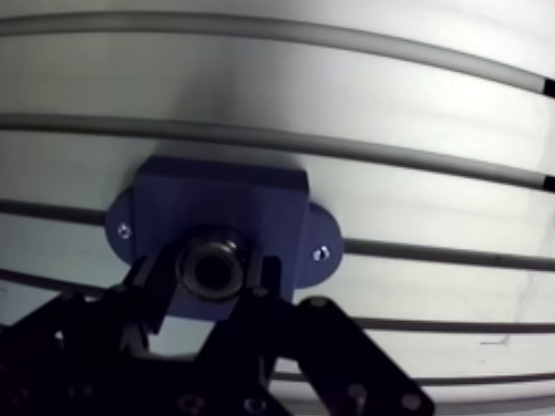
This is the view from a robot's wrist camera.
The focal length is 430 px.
Q: the spot at pixel (255, 144) vs the spot at pixel (483, 307), which is further away
Answer in a sentence.
A: That's the spot at pixel (483, 307).
Q: What's the 3D distance the spot at pixel (69, 147) to the spot at pixel (255, 144)? Tell me briefly.
A: Around 0.094 m, point to point.
Q: Where along the depth axis is the spot at pixel (286, 97), counting from the camera? Tell me briefly.
A: About 0.182 m.
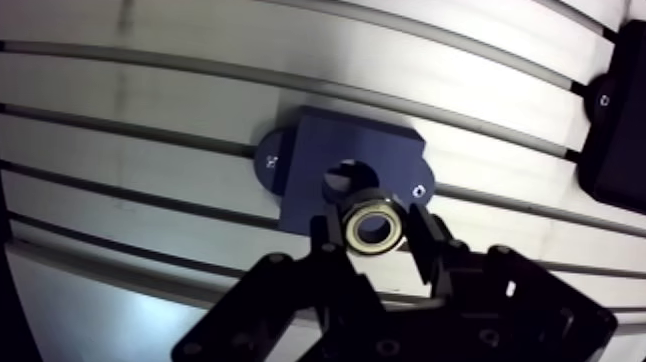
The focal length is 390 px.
Q: What's the 3D distance the spot at pixel (65, 28) to the spot at pixel (259, 185)? Tell me briefly.
A: Around 0.177 m, point to point.
Q: Where along the depth axis is the spot at pixel (65, 28), counting from the camera? Tell me briefly.
A: About 0.201 m.
